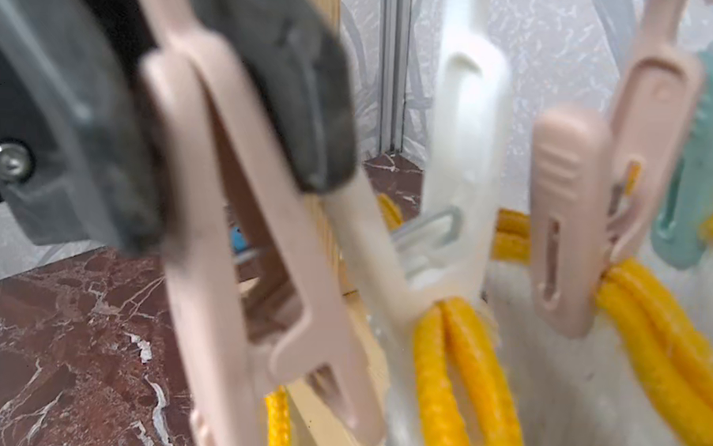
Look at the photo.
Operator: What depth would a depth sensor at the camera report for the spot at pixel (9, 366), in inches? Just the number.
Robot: 19.6
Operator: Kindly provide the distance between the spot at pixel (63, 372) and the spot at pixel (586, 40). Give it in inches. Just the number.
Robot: 24.8
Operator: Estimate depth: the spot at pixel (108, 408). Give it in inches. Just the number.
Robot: 18.2
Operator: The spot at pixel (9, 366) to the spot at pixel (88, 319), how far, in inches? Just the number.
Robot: 3.7
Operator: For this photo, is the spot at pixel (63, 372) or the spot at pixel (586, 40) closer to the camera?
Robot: spot at pixel (63, 372)
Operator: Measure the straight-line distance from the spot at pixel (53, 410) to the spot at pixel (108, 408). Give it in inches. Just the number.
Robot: 2.2
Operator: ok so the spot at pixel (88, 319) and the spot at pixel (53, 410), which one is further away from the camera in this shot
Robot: spot at pixel (88, 319)
